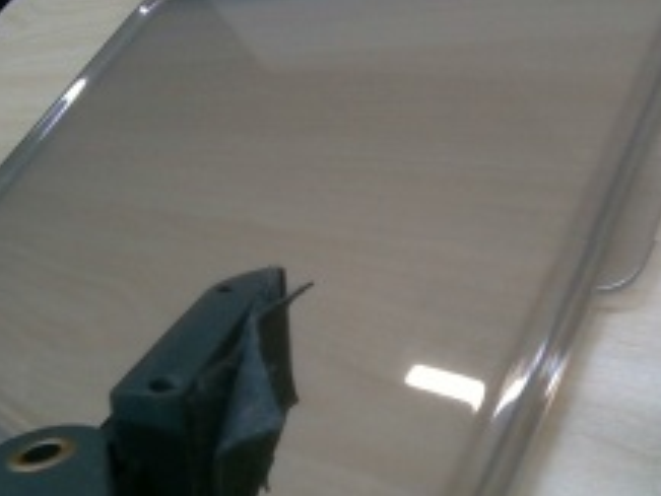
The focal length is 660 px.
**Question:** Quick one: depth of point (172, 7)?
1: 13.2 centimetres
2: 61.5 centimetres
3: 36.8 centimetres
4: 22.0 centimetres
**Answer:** 3

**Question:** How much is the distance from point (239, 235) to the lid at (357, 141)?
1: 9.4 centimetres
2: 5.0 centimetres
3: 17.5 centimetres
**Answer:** 2

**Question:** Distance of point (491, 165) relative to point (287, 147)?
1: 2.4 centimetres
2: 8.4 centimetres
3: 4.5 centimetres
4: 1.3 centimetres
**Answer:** 2

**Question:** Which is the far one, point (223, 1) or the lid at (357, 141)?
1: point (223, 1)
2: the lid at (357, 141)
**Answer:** 1

